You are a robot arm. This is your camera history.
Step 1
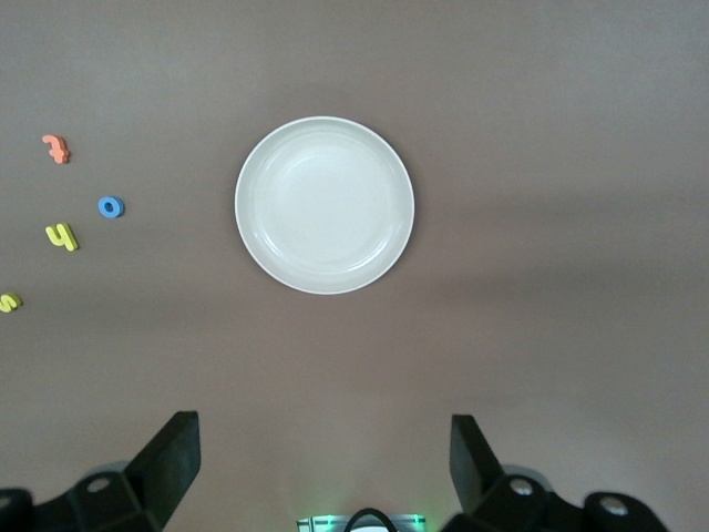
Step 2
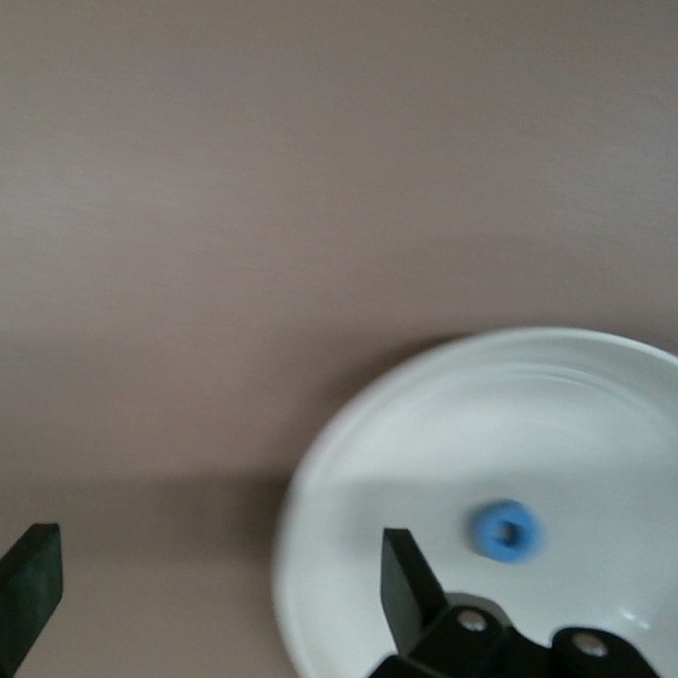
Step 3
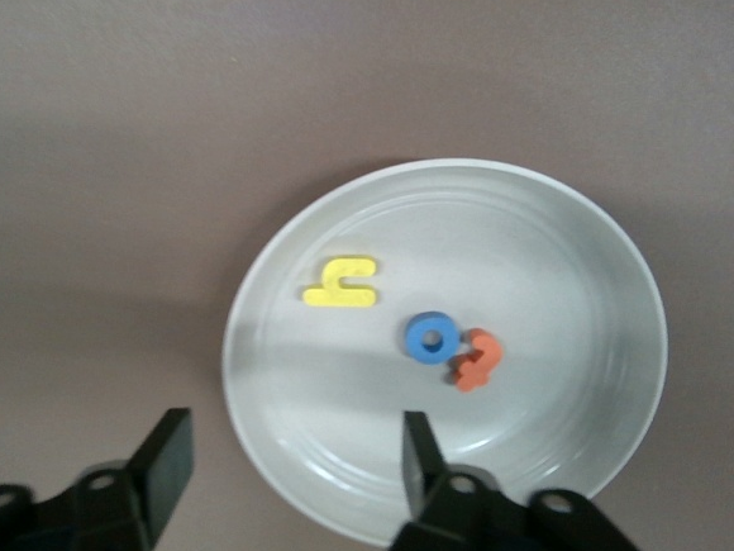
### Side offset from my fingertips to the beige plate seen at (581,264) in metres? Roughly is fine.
0.12 m to the right

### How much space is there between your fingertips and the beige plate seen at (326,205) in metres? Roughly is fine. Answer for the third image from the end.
0.35 m

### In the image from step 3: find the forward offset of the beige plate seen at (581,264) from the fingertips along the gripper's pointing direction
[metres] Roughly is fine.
0.06 m

